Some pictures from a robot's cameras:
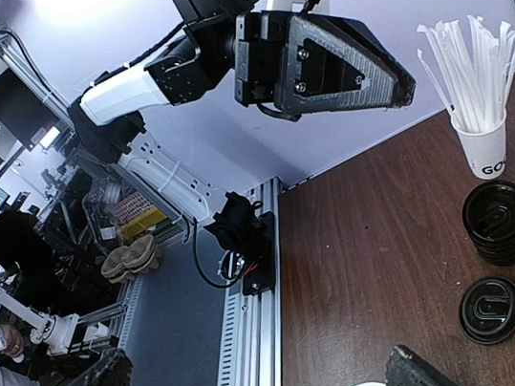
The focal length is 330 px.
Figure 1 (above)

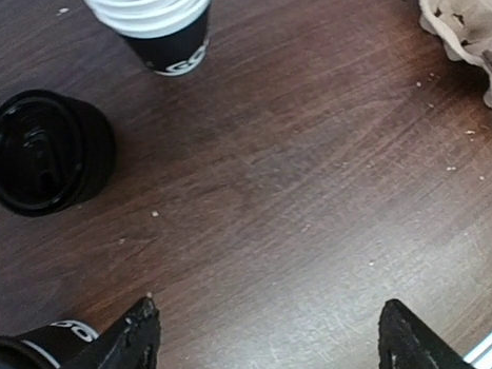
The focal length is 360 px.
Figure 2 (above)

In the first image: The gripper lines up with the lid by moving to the right.
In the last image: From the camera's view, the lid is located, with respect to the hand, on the left.
